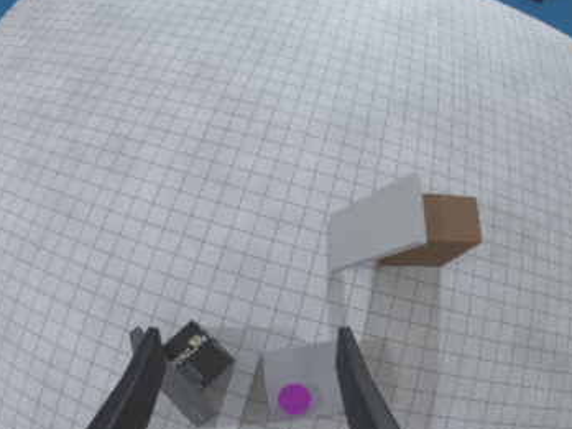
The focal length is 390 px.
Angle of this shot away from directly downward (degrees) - 22 deg
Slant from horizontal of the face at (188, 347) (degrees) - 0 deg
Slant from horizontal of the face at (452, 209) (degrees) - 0 deg
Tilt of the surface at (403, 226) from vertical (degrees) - 27 deg
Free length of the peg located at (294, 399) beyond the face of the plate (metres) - 0.009 m
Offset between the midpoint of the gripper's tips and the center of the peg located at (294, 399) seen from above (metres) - 0.049 m
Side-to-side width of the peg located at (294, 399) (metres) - 0.026 m
